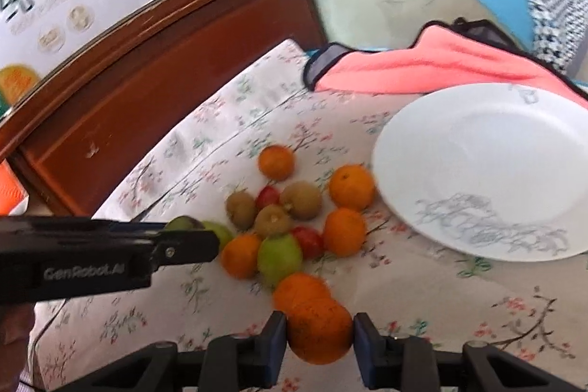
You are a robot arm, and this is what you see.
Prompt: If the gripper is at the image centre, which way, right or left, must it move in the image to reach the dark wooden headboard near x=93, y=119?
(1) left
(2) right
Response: 1

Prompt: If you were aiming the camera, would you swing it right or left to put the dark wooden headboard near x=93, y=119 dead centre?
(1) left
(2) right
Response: 1

